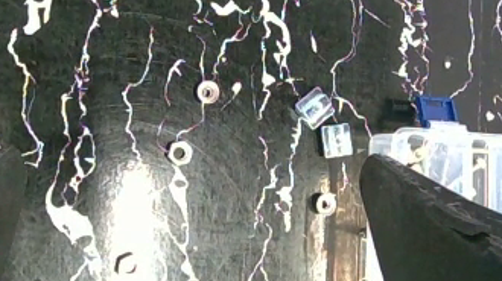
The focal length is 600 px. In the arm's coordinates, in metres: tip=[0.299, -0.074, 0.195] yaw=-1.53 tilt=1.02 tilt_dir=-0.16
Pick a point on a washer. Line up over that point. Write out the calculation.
Washer: at (178, 152)
Going straight down, the gripper lands at: (89, 163)
Offset right in the image ≈ 0.050 m
Offset up in the image ≈ 0.007 m
Image right, in the arm's axes = (cos(yaw), sin(yaw)) = (cos(-1.53), sin(-1.53)) = (0.041, -0.999)
Image up, in the arm's axes = (-sin(yaw), cos(yaw)) = (0.999, 0.041)
Move = offset right × image right + offset up × image up = 0.050 × (0.041, -0.999) + 0.007 × (0.999, 0.041) = (0.009, -0.050) m
Goal = tip + move = (0.299, -0.074) + (0.009, -0.050) = (0.308, -0.124) m
Distance to move = √(0.009² + (-0.050)²) = 0.051 m
Lined up before the move (within 0.02 m)? 0.051 ≥ 0.02, so no
